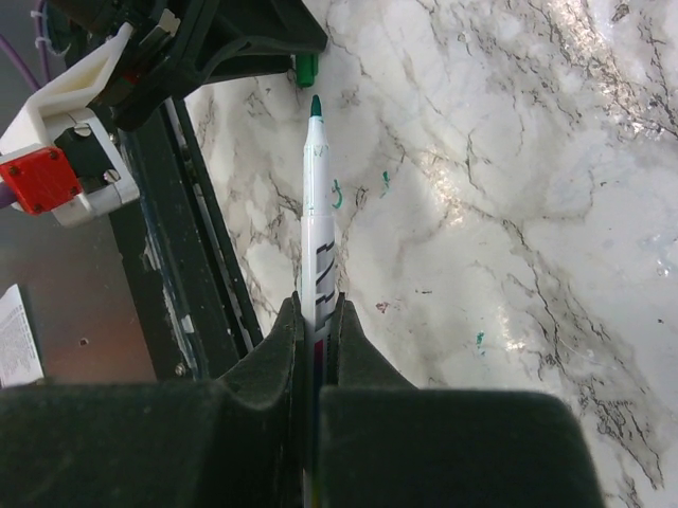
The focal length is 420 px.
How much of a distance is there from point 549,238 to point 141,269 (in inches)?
14.11

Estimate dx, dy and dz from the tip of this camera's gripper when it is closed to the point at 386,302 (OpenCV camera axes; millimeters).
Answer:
(33, 8, 105)

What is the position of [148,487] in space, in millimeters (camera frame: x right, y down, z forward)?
(-14, 17, 30)

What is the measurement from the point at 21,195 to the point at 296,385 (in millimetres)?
119

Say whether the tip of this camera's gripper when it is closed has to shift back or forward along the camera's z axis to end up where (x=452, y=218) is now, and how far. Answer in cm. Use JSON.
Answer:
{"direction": "forward", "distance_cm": 7.7}

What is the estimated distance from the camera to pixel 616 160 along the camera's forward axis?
0.181m

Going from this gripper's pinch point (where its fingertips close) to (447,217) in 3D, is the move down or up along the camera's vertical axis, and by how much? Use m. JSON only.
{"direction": "up", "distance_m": 0.041}

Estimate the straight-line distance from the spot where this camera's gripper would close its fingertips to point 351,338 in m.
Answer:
0.046

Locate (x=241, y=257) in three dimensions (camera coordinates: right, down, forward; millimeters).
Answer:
(-79, 1, 325)

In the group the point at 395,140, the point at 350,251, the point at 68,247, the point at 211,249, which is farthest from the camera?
the point at 68,247

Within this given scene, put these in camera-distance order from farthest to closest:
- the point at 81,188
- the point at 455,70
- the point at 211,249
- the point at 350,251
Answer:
the point at 211,249, the point at 350,251, the point at 455,70, the point at 81,188

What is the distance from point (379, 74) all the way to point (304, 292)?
0.570 ft

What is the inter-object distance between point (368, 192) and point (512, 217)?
8.6cm

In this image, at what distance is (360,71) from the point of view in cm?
25.2

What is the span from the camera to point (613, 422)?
189 millimetres

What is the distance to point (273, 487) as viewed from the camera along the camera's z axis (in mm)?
60

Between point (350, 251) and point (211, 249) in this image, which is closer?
point (350, 251)

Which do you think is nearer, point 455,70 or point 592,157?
point 592,157

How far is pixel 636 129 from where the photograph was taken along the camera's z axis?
17.6cm

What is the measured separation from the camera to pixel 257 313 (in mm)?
318

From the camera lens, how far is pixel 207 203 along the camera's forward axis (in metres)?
0.353

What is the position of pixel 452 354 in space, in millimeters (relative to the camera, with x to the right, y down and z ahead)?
(62, 55, 232)

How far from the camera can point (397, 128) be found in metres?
0.240

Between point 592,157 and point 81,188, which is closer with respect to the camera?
point 81,188

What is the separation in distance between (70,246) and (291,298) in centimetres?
46.6

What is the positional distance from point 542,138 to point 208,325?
289 millimetres

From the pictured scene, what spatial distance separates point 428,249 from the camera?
23.5 cm
